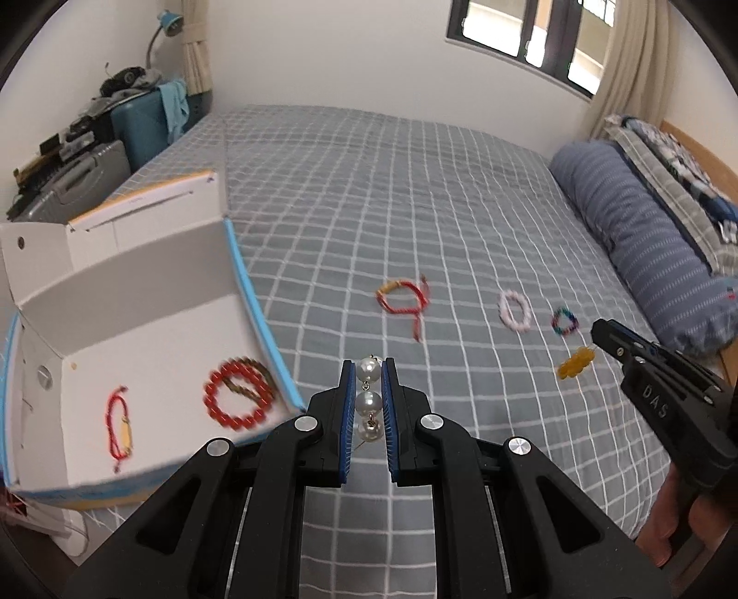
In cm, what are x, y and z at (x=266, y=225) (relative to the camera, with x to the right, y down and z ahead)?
(-18.2, -13.9, 47.9)

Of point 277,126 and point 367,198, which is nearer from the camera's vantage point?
point 367,198

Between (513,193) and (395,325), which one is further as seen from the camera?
(513,193)

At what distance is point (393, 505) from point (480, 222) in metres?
0.581

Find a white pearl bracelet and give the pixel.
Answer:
[369, 400]

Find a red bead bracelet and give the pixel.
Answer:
[239, 394]

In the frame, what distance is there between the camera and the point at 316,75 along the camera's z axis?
85.2cm

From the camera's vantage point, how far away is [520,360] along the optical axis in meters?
0.341

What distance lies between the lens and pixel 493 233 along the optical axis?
56.8 centimetres

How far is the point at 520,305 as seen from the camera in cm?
41.1

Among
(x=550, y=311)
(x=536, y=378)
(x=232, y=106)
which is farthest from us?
(x=232, y=106)

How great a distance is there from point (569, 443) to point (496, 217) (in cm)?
53.6

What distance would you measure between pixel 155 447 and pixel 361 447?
0.223m

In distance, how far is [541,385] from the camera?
0.318 metres

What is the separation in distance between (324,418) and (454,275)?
1.313ft

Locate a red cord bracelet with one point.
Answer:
[117, 425]

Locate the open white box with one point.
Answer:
(137, 322)

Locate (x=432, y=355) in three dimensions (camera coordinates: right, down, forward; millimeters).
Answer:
(79, 64, 331)

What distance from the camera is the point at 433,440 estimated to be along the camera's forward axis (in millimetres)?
68

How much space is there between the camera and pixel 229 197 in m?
0.543

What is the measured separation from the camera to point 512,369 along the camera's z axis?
330 mm
